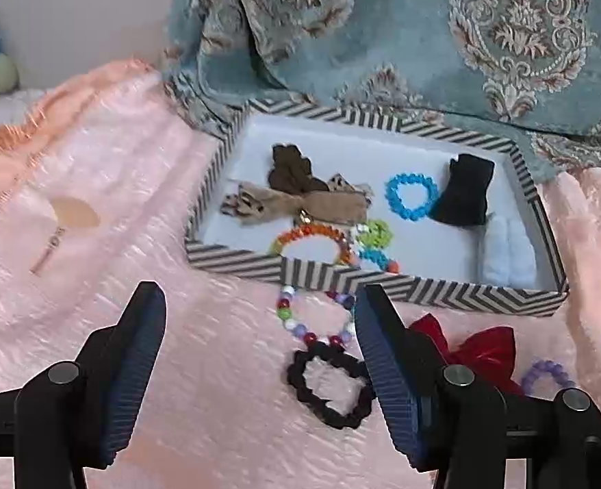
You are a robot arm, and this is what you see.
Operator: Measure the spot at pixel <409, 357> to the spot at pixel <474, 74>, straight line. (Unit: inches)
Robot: approx 19.3 in
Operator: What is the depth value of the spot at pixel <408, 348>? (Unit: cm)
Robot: It's 9.3 cm away.
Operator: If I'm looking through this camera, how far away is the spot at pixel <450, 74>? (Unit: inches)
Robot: The depth is 18.8 in.
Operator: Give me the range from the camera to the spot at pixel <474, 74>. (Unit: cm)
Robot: 47.3 cm or so.
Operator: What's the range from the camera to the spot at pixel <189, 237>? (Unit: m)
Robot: I'd estimate 0.329 m.
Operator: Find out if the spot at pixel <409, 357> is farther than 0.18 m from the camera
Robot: nope
